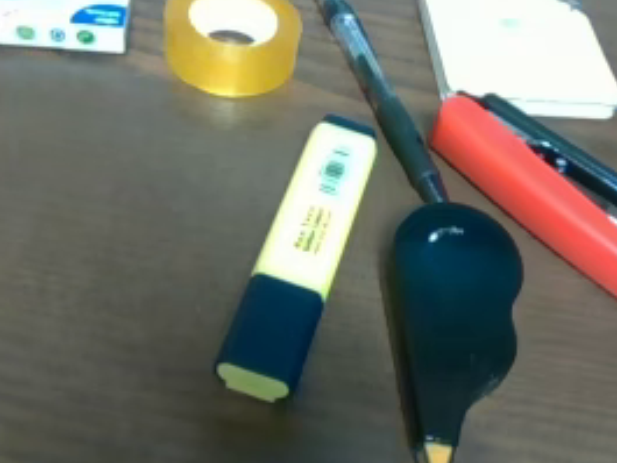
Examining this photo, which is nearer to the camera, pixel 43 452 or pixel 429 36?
pixel 43 452

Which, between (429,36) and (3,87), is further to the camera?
(429,36)

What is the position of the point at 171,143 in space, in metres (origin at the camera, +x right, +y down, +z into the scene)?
(-0.051, -0.033, 0.283)

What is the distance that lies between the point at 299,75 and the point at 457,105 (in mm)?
70

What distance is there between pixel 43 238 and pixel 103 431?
7.1 cm

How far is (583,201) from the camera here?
0.270 metres

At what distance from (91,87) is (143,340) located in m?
0.113

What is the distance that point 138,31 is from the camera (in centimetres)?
31.8

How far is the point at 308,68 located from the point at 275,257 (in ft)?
0.370

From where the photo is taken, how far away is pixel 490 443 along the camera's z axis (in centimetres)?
23.0

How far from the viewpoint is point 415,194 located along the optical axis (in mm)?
286

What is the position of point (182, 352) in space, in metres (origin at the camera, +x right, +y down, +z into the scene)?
(-0.038, 0.037, 0.233)

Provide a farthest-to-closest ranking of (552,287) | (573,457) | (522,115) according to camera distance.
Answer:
1. (522,115)
2. (552,287)
3. (573,457)

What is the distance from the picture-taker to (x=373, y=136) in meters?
0.280

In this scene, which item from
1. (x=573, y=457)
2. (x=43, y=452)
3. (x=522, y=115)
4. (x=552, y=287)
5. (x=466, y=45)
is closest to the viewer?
(x=43, y=452)

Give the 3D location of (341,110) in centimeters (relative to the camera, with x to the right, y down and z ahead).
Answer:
(1.3, -4.9, 30.8)

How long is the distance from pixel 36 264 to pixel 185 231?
4.9 centimetres

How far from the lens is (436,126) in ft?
0.952

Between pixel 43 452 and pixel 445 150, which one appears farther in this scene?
pixel 445 150

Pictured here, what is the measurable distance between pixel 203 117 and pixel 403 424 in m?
0.140

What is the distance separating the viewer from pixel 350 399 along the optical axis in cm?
23.2

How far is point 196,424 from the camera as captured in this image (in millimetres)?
219

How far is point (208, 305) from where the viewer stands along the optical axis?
0.244m
